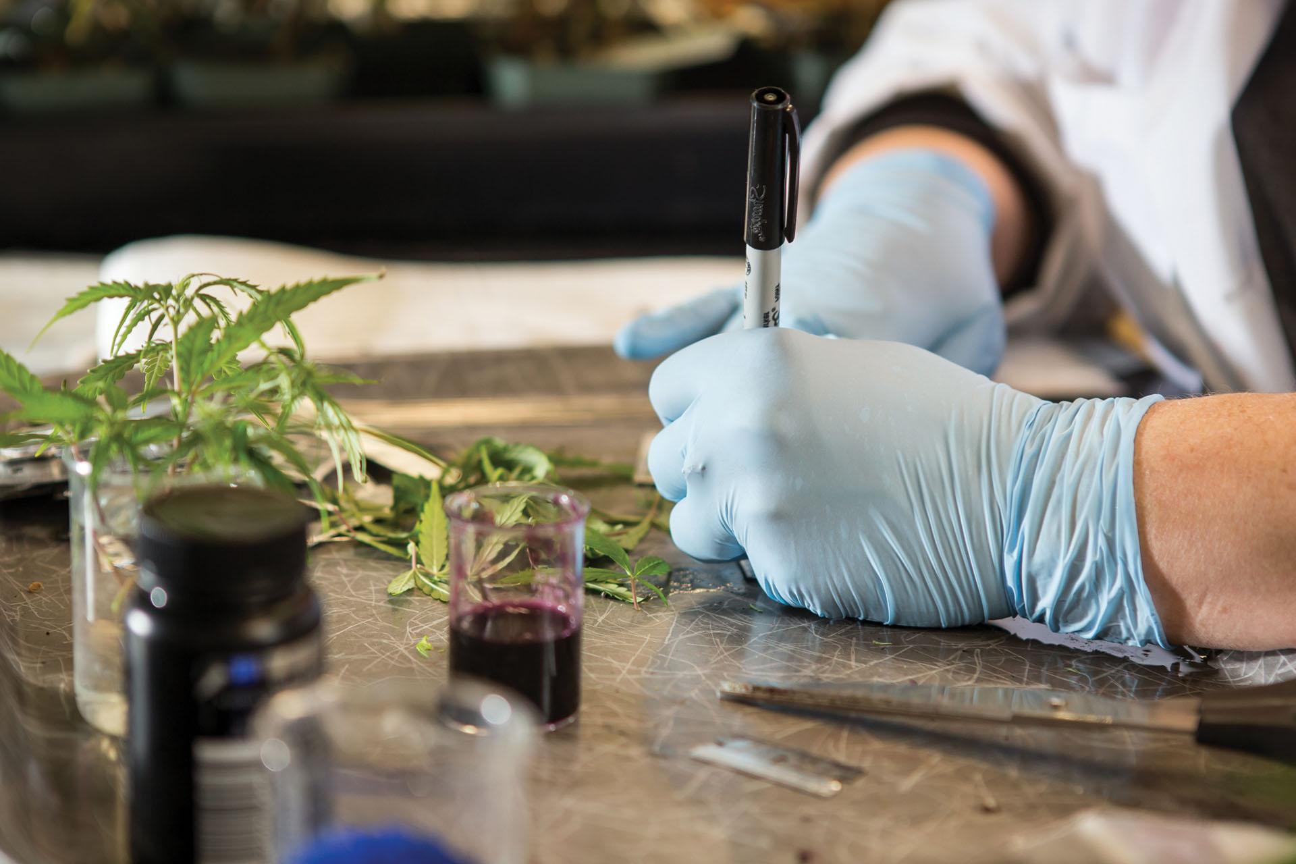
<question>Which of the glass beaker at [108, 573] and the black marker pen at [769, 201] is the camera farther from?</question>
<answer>black marker pen</answer>
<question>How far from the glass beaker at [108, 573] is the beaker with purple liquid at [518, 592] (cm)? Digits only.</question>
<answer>12.8</answer>
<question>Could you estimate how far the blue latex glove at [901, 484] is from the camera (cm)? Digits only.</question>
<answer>63.8</answer>
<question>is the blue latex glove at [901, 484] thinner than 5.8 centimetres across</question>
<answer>No.</answer>
